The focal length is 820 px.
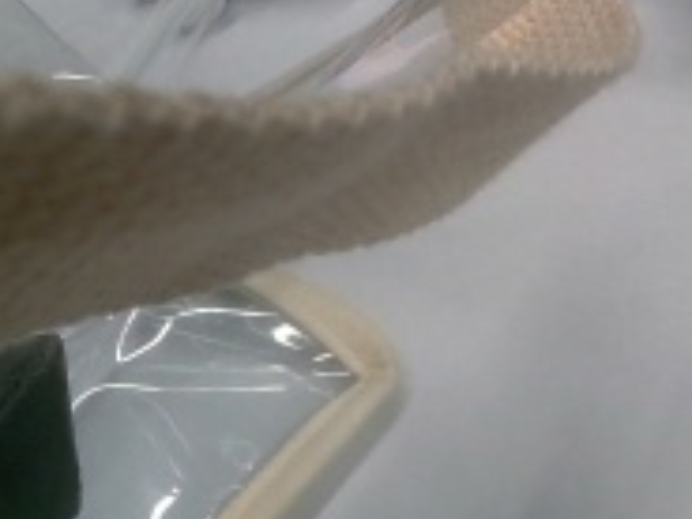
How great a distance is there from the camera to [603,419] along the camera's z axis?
7.45 inches

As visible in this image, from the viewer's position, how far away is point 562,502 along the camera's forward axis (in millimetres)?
173

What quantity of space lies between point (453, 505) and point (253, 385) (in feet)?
0.17

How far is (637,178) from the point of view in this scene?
0.26m

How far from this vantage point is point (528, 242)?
23.0cm

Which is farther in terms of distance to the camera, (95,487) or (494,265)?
(494,265)

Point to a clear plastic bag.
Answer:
(178, 430)

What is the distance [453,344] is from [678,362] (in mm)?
57

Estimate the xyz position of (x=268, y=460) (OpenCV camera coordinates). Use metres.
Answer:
(-0.016, 0.042, 0.169)

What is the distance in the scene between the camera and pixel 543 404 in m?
0.19

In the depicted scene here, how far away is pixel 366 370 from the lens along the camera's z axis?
0.625ft

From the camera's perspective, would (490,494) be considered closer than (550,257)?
Yes

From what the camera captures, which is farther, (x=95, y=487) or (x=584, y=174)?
(x=584, y=174)

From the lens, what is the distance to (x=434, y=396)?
0.19 meters

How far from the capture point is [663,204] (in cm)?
24.7

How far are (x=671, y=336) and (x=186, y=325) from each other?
0.404ft

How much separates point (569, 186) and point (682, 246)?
37 mm

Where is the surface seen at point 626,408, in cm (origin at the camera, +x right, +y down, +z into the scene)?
(6.7, 3.6, 19.2)
